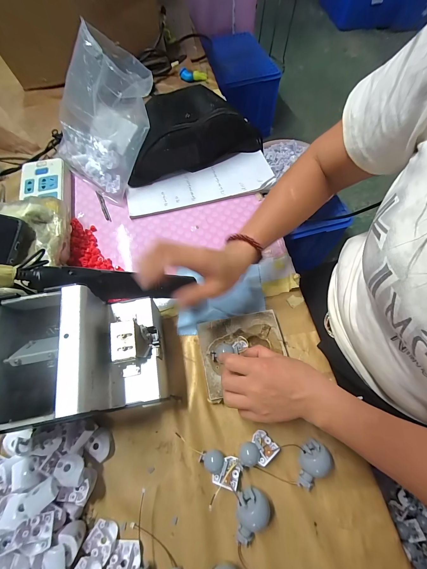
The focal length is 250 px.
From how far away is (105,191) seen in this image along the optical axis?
50.6 centimetres

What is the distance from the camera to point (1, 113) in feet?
1.83

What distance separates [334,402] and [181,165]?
0.48 meters

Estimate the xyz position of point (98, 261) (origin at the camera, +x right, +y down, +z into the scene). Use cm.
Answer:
(-19.9, -4.0, 43.7)

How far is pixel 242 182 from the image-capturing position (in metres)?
0.51

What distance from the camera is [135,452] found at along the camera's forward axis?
32.8cm

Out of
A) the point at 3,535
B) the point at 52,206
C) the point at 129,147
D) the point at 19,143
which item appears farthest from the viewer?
the point at 19,143

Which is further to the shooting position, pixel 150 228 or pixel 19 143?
pixel 19 143

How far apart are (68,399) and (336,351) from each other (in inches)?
13.21

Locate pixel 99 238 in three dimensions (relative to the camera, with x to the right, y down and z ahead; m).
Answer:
(-0.214, -0.086, 0.472)

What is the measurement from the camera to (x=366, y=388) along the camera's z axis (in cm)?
33.7

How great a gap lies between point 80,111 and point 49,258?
1.018ft

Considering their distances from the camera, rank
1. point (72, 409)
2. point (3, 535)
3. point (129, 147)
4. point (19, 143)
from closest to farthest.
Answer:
point (72, 409), point (3, 535), point (129, 147), point (19, 143)

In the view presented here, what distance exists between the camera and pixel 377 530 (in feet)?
0.98

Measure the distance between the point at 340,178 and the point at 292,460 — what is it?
371 mm

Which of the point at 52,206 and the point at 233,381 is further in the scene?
the point at 52,206

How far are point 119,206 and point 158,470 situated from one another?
17.60 inches

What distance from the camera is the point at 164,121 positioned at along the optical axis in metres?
0.47

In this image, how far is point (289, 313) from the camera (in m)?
0.40

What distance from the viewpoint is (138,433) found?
0.34 metres

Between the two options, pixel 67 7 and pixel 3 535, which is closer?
pixel 3 535

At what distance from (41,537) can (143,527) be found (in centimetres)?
10.6

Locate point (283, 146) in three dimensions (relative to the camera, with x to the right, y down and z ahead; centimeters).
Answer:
(26.4, -51.6, 94.3)
